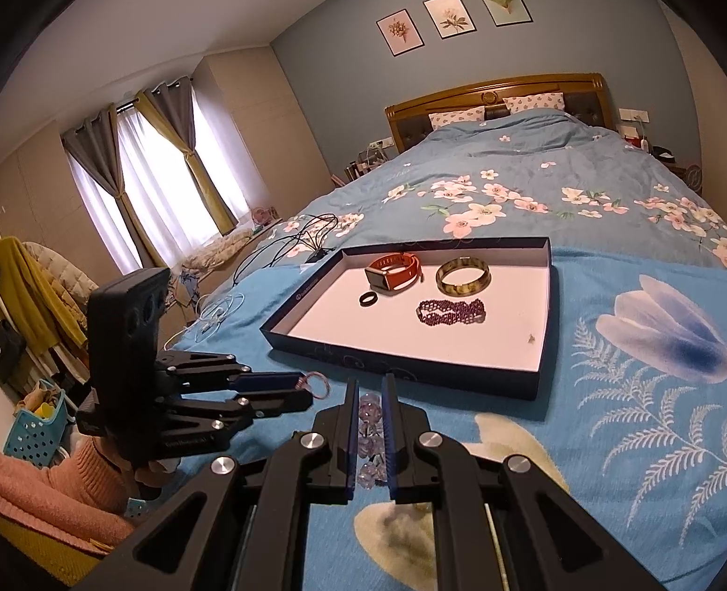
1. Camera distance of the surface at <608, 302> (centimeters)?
approx. 19.2 centimeters
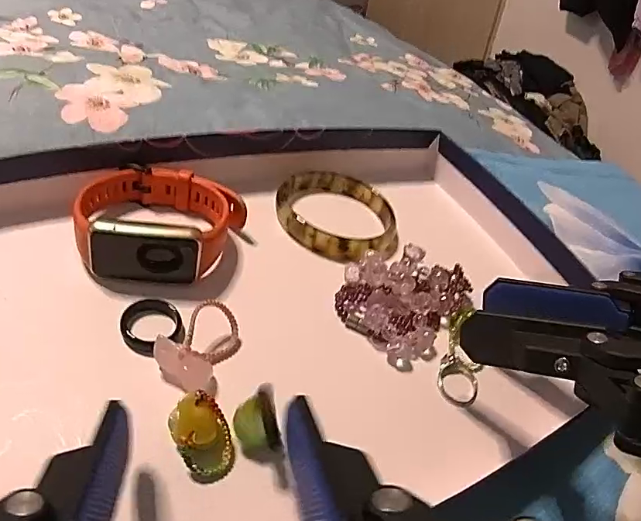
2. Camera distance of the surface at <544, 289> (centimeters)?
approx. 17.1 centimeters
